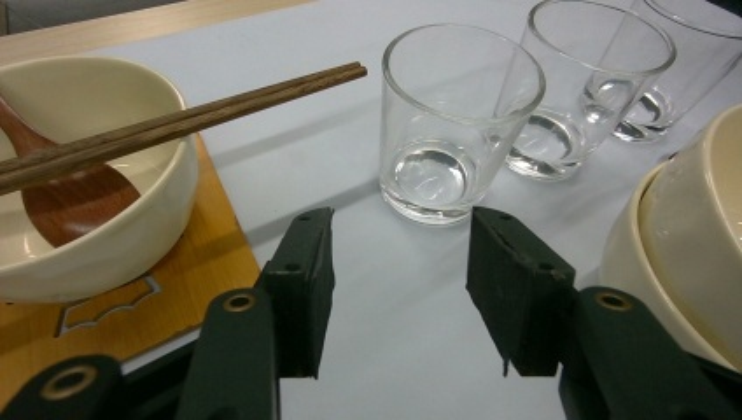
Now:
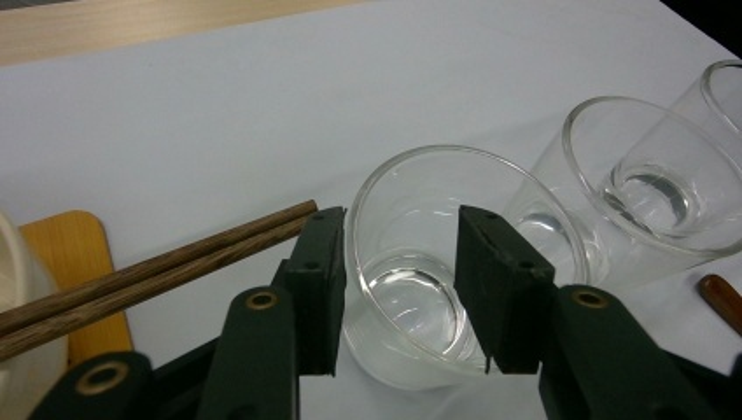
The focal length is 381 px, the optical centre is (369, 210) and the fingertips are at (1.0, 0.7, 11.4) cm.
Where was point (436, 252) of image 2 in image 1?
[452, 138]
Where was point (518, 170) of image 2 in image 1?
[509, 42]
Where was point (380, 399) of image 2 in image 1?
[411, 232]
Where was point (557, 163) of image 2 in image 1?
[537, 44]
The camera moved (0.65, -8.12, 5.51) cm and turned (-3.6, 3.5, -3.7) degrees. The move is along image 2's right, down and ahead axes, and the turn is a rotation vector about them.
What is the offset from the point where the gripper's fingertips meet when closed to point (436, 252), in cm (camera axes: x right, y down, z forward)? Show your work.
Same point in image 1: (452, 138)
Lens distortion: small
Without the rotation = (452, 138) rotated by (3.6, -3.5, 3.7) degrees = (434, 119)
Parallax in y = 119 - 252 = -133 px
Pixels from centre = 119 - 210 = -91 px
Depth = (focal length * move down - pixels from centre * move ahead) / parallax = (381 * (-8.12) - (-91) * 5.51) / (-133) = (-3093.72 - (-501.41)) / (-133) = -2592.31 / (-133) = 19.5 cm
Right of the camera = (x - centre x) * depth / focal length = (436 - 369) * 19.5 / 381 = 3.4 cm
Down from the camera = (y - centre y) * depth / focal length = (252 - 210) * 19.5 / 381 = 2.1 cm
Offset = (right, down, depth) - fingertips = (3.4, 2.1, 19.5) - (1.0, 0.7, 11.4) = (2.4, 1.4, 8.1) cm
Between the fingers? no
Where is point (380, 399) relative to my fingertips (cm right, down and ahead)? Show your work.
Same point in image 1: (411, 232)
Lens distortion: small
Without the rotation = (411, 232) rotated by (3.6, -3.5, 3.7) degrees = (387, 210)
Parallax in y = 210 - 399 = -189 px
Pixels from centre = 210 - 210 = 0 px
Depth = (focal length * move down - pixels from centre * move ahead) / parallax = (381 * (-8.12) - 0 * 5.51) / (-189) = (-3093.72 - 0) / (-189) = -3093.72 / (-189) = 16.4 cm
Right of the camera = (x - centre x) * depth / focal length = (380 - 369) * 16.4 / 381 = 0.5 cm
Down from the camera = (y - centre y) * depth / focal length = (399 - 210) * 16.4 / 381 = 8.1 cm
Offset = (right, down, depth) - fingertips = (0.5, 8.1, 16.4) - (1.0, 0.7, 11.4) = (-0.5, 7.4, 5.0) cm
Between the fingers? no
